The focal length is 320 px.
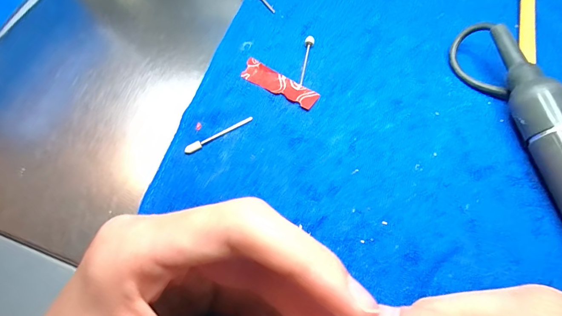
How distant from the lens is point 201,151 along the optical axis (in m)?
0.21

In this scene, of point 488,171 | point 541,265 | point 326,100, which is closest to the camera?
point 541,265

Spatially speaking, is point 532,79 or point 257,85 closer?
point 532,79

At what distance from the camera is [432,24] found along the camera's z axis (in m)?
0.25

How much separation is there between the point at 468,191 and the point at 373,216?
0.184ft

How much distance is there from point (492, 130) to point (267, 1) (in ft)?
0.63

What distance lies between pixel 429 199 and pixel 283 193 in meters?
0.08

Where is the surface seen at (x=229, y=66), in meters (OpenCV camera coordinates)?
(-0.038, -0.068, 0.241)

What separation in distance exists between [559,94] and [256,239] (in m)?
0.18

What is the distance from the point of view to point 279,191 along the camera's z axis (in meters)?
0.19

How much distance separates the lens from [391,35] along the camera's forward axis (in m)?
0.24

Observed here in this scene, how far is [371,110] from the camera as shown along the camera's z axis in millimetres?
214

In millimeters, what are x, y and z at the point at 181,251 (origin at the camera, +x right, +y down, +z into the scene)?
(-31, 29, 99)

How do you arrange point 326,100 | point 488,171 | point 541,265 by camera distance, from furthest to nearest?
point 326,100 > point 488,171 > point 541,265

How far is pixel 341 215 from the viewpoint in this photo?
18.4 cm

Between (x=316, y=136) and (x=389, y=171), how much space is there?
1.93 inches

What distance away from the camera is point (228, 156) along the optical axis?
20.7 centimetres

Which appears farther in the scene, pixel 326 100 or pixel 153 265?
pixel 326 100

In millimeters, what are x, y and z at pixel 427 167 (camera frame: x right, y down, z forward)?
(87, 6, 192)

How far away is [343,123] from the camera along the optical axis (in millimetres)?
210

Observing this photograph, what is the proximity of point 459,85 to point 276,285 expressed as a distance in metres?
0.19

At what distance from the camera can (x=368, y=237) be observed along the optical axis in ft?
0.58

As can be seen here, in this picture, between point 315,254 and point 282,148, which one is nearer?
point 315,254
